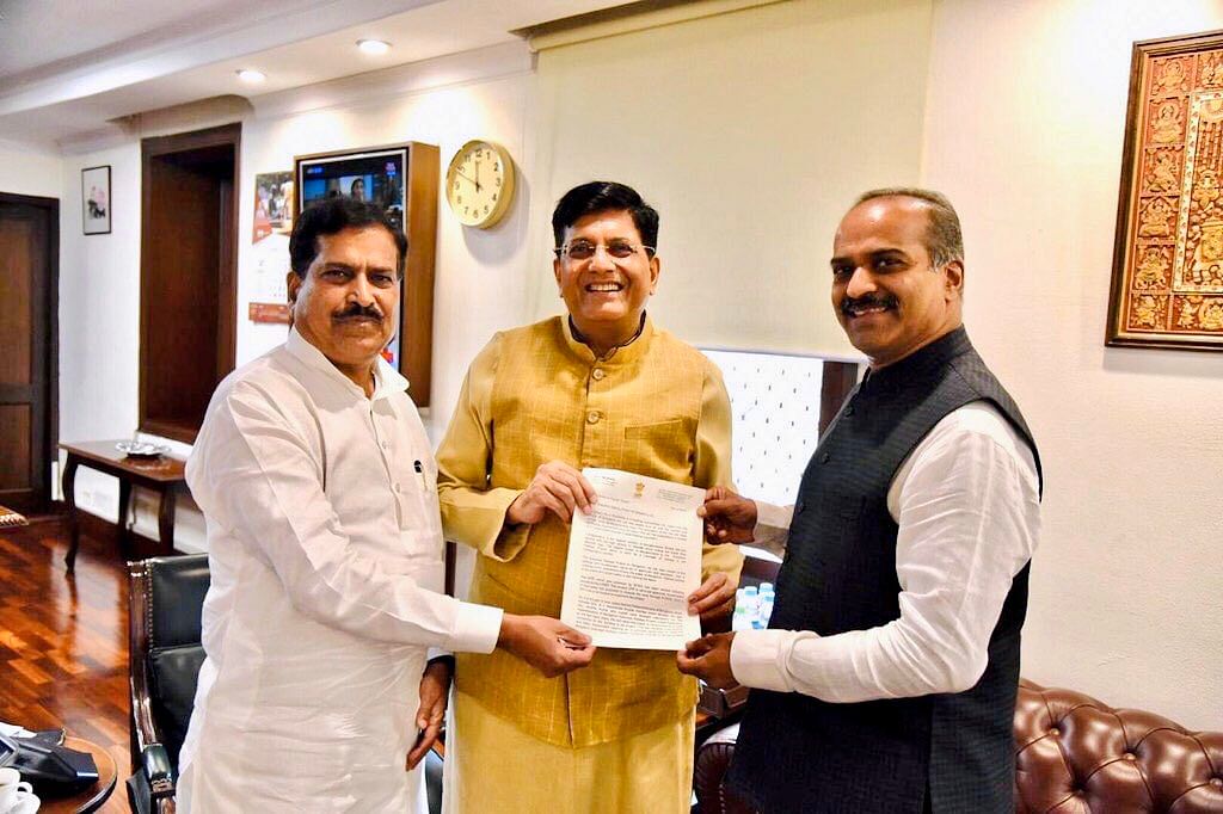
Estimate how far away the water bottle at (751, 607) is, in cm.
275.0
